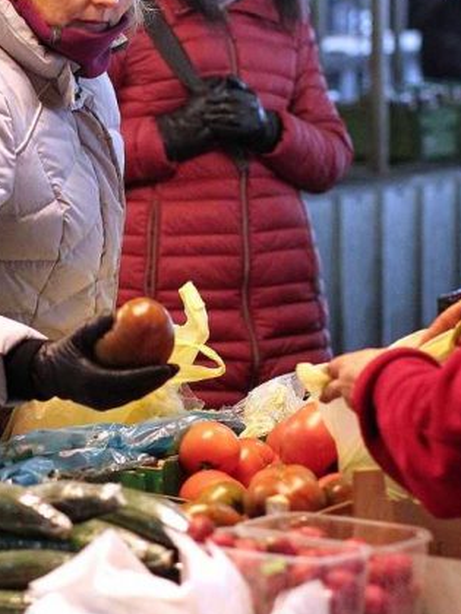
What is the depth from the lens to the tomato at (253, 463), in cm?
320.5
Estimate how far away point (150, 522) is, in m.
2.711
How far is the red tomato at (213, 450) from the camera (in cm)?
324.0
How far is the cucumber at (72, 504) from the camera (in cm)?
278.3
